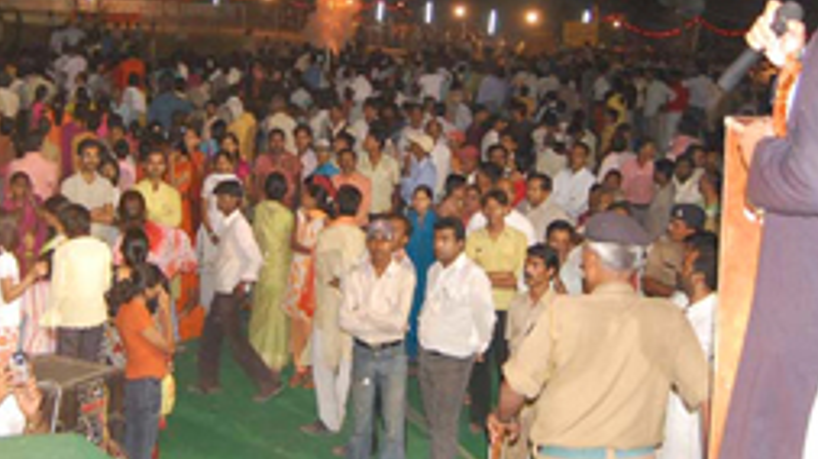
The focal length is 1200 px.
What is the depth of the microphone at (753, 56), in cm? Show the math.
Edges: (799, 2), (719, 89)
True span across the line of sight ≈ 22.5 cm
Span in the image = √((799 − 719)² + (89 − 2)²) = 118 px
Depth = focal length × true span ÷ span in the image = 1200 × 22.5 ÷ 118 = 228.8 cm
